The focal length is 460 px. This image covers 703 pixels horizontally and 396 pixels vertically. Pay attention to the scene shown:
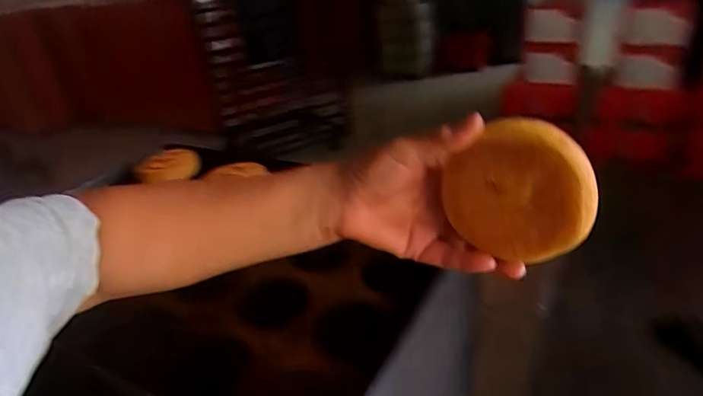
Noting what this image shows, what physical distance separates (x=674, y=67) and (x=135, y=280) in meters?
2.071

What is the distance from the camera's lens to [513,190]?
0.303 m

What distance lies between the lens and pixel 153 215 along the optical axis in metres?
0.341

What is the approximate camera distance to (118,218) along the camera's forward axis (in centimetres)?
34.8

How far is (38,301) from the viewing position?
291 mm

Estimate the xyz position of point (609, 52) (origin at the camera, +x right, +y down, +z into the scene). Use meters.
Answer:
(1.075, -0.606, 1.916)

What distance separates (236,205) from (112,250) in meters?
0.103

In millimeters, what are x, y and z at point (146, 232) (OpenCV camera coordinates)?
(-153, 26, 343)

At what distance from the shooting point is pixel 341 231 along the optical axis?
0.352m

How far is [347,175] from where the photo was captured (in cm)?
34.1

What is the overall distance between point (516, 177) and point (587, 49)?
6.352ft

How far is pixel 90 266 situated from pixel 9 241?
0.064 m

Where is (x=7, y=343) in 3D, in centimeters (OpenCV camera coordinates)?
(-20.5, 8.7, 27.5)

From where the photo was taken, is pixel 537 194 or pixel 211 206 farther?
pixel 211 206

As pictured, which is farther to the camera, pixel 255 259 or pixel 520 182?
pixel 255 259

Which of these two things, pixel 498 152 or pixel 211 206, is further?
pixel 211 206

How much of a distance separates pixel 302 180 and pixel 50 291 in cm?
18.1

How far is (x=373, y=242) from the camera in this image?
35.6cm

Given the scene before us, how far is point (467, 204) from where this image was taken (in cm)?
33.5

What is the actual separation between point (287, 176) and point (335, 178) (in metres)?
0.038

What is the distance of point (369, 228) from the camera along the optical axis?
35.2 cm
